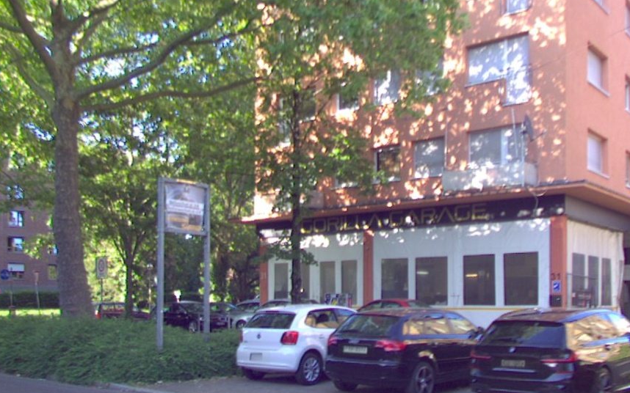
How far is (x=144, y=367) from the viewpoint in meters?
13.6

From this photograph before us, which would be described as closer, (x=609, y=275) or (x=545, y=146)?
(x=545, y=146)

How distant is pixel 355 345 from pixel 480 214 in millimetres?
13814

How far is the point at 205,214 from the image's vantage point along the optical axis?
15.4 meters

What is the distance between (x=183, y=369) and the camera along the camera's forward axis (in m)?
13.8

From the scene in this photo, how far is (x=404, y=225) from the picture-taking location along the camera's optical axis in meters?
26.3

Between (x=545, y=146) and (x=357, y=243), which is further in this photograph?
(x=357, y=243)

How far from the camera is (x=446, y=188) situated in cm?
2407

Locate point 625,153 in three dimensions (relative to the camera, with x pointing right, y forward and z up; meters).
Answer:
(11.51, 27.63, 1.49)

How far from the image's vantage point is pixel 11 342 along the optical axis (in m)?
16.5

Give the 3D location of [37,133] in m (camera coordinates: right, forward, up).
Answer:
(-13.40, 35.90, 2.89)

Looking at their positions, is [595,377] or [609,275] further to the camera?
[609,275]

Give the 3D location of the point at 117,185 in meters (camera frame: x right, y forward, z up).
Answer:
(-7.52, 28.19, 0.37)

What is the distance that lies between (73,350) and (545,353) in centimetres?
961

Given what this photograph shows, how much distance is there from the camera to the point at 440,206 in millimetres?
25306

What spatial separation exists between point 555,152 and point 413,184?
5.17 m

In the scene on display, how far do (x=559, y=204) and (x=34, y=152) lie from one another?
2155cm

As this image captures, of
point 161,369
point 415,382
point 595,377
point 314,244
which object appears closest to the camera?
point 595,377

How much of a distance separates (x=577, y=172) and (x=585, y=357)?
14673mm

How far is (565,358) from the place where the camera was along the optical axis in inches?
381

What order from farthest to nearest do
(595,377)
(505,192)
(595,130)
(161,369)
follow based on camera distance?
(595,130) > (505,192) > (161,369) > (595,377)

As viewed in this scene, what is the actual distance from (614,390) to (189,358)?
7731 mm

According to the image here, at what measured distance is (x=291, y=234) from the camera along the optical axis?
2471cm
